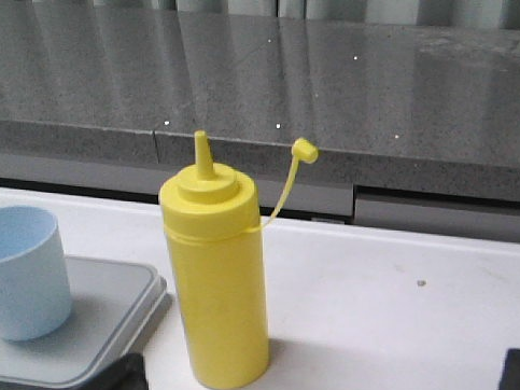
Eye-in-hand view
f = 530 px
**Question:** Can I get the width of the bottle @ column 209, row 202?
**Answer:** 59 millimetres

**Question:** Find the distance between the scale @ column 120, row 296 and the camera.
**Answer:** 446 millimetres

**Question:** The bottle @ column 209, row 202 and the cup @ column 27, row 295: which of them is farther from the lens?
**Answer:** the cup

